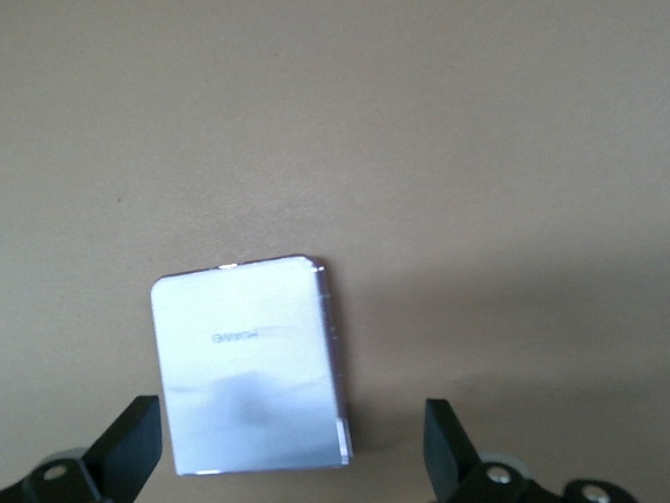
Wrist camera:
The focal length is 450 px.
### What is the distance between the camera and the surface at <89, 51> (mm)? Tell me briefly.
Close to 219 mm.

### So is the surface at <422, 33> further from the camera than 100 mm, would you say? Write 1 for yes and 0 for no.
1

### From where this photo was taken, how far away is the surface at <632, 404> (mm)? Tell me briefly.
Roughly 175 mm.

